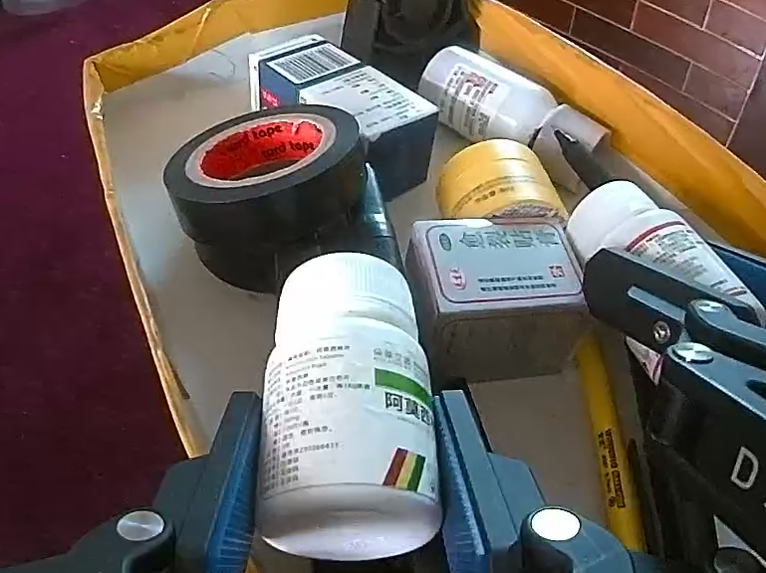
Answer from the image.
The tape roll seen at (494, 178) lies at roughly 18.3 cm from the camera.
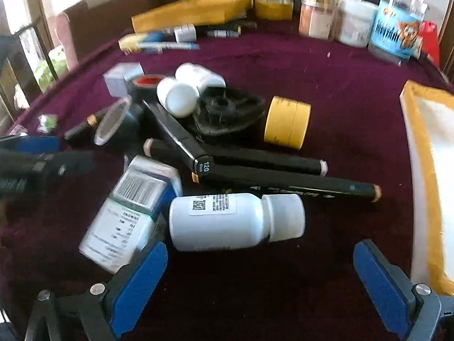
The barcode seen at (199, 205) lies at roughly 12.4 cm from the camera.
